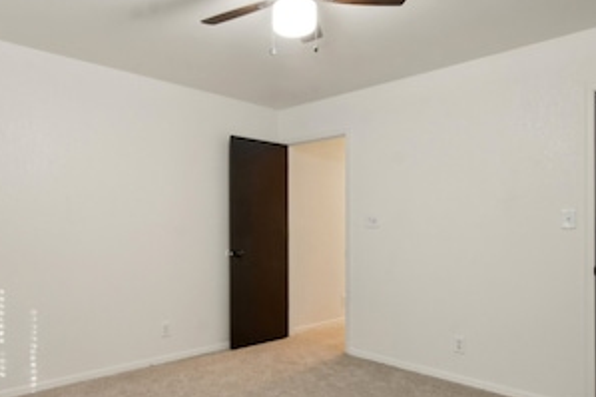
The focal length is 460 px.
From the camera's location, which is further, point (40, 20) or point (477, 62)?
point (477, 62)

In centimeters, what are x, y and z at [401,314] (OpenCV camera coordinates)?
(88, 105, 408)

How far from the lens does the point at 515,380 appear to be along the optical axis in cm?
343

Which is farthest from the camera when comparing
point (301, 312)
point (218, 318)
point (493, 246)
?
point (301, 312)

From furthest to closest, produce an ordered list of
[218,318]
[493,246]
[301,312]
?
[301,312], [218,318], [493,246]

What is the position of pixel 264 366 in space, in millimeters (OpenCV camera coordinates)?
(-325, 1501, 3938)

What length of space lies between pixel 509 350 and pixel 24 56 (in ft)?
13.7

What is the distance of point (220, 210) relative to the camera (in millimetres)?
4545

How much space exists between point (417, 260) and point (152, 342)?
96.0 inches

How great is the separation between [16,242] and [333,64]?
279 centimetres

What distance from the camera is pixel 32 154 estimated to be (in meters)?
3.29

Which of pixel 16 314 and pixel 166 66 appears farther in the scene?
pixel 166 66

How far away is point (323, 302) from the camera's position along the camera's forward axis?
18.4 feet

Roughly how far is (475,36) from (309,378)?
2817mm

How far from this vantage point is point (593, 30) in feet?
10.8

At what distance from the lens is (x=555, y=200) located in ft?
11.0

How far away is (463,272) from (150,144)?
2.86 m

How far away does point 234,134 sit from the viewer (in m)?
4.73

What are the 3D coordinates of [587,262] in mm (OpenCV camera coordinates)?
(1880, 445, 3197)

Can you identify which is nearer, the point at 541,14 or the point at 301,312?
the point at 541,14

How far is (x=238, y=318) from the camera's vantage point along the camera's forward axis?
4463mm

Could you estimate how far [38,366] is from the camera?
3185 mm

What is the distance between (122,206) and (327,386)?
2.24 metres
